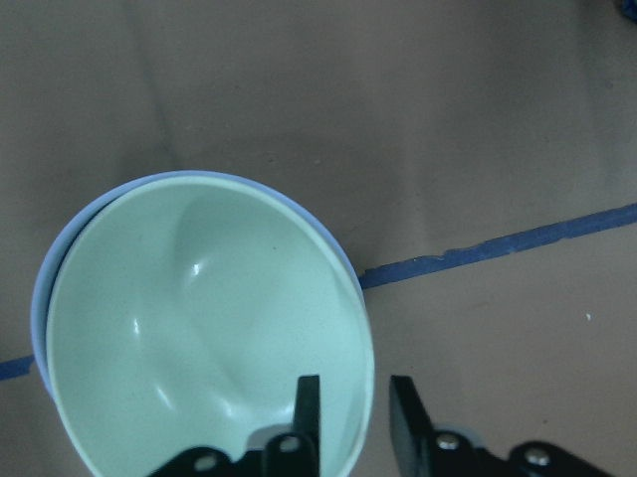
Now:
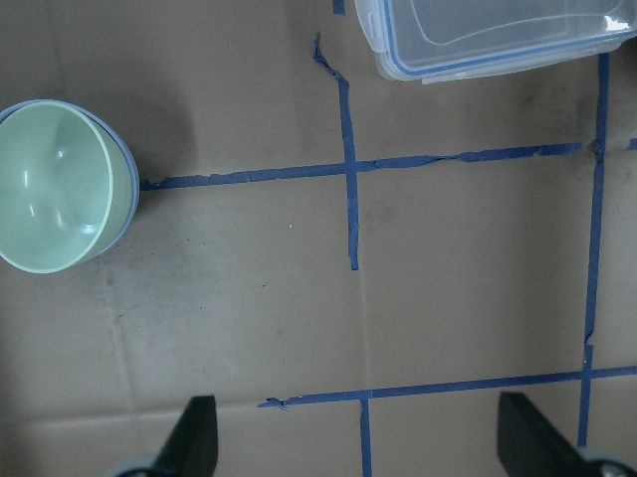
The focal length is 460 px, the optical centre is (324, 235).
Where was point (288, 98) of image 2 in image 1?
[576, 93]
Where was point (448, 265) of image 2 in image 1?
out of view
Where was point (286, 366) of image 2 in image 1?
out of view
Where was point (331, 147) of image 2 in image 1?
out of view
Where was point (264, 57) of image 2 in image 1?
[530, 24]
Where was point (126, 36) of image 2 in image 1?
[274, 26]
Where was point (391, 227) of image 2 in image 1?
out of view
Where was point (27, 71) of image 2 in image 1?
[99, 120]
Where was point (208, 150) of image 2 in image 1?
[438, 209]
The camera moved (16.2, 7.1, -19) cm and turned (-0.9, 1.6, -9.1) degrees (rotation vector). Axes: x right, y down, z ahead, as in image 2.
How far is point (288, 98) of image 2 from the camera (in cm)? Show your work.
In image 1: (576, 93)
Lens distortion: small
With the camera's turn undone = (576, 93) rotated by (0.9, -1.6, 9.1) degrees = (580, 128)
Shift in x = 580 − 288 = 292 px
Pixels from centre = 580 − 324 = 256 px
Depth = (focal length × move right − pixels from centre × move ahead) / shift = (460 × 16.2 − 256 × (-19)) / 292 = (7452 − (-4864)) / 292 = 12316 / 292 = 42.2 cm
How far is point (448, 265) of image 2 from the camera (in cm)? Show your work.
In image 1: out of view, so can't triangulate
Depth by eye ≈ 45.7 cm
